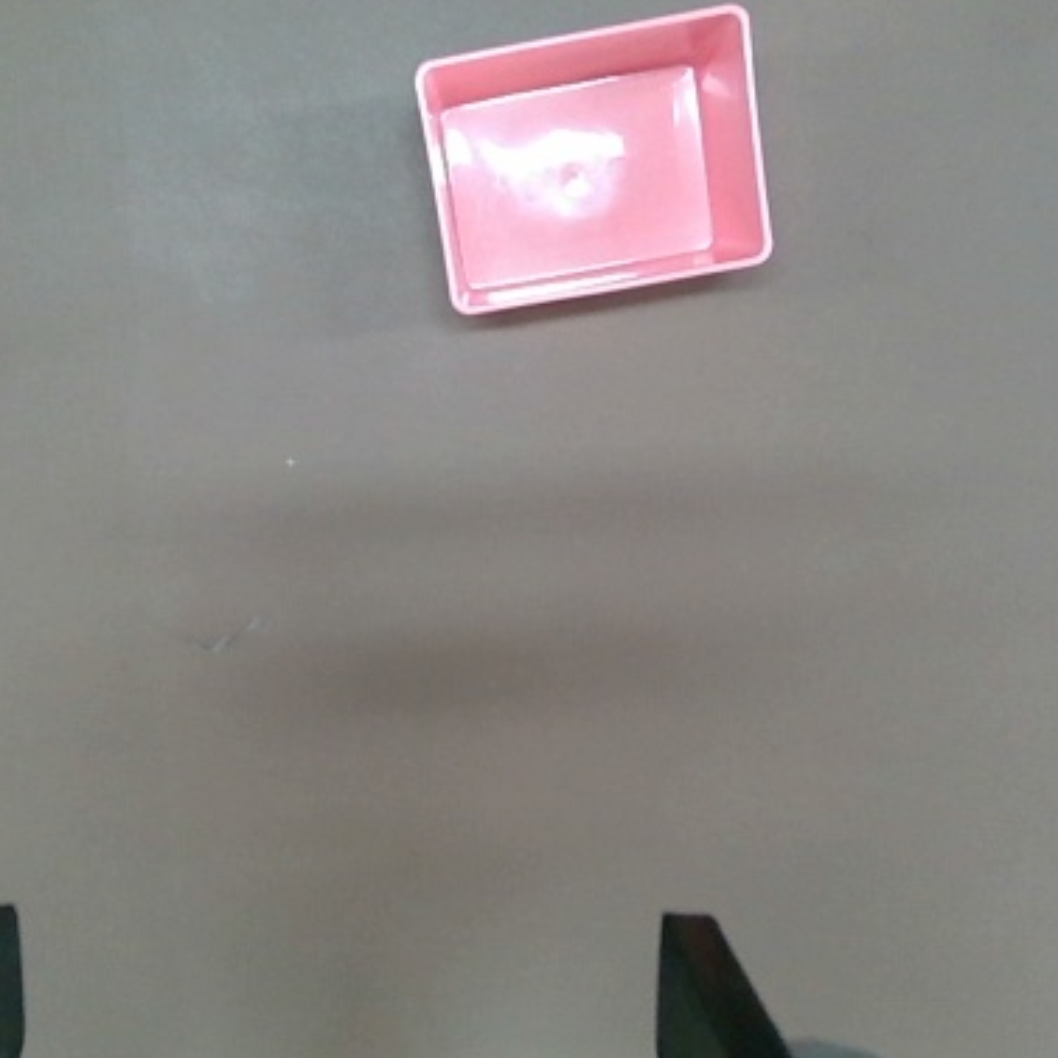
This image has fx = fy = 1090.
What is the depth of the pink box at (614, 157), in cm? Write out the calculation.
Real span: about 15.2 cm
Edges: (435, 190), (755, 132)
Span in the image = sqrt((755 - 435)^2 + (190 - 132)^2) = 325 px
Depth = focal length * real span / span in the image = 1090 * 15.2 / 325 = 51.0 cm
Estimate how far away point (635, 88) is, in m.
0.528
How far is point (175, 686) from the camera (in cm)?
60.5
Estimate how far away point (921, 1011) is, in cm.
64.1
